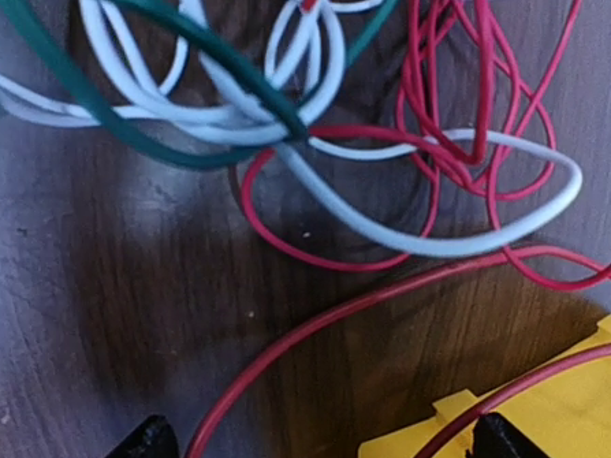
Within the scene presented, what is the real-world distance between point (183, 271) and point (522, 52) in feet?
0.350

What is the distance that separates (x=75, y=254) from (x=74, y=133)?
2.4 cm

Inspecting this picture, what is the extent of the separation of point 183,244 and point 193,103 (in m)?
0.029

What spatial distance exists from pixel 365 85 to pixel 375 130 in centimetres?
1.2

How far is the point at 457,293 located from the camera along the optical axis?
132 mm

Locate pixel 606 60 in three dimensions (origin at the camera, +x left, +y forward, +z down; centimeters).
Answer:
(-10.5, 13.1, -5.7)

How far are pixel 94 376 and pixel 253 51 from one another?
8.0cm

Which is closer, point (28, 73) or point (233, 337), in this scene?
point (28, 73)

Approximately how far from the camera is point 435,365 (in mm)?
139

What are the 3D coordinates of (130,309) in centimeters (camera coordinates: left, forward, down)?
(3.8, 9.5, 1.8)

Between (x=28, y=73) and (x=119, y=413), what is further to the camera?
(x=119, y=413)

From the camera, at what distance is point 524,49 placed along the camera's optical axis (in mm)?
115

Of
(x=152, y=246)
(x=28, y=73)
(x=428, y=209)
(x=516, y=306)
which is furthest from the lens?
(x=516, y=306)

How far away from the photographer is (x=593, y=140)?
13.9 cm

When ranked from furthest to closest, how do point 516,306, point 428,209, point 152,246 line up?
point 516,306 > point 428,209 > point 152,246

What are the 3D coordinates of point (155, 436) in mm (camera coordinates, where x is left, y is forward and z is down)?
(32, 89, 45)

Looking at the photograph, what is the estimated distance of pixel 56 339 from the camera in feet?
0.294

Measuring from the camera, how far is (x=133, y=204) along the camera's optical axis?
0.088m

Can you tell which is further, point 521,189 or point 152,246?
point 521,189

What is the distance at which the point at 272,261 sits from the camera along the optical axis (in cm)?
10.4

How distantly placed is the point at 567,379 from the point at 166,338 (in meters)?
0.137

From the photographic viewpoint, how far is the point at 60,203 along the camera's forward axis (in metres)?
0.082

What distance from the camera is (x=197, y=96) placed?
8.6cm
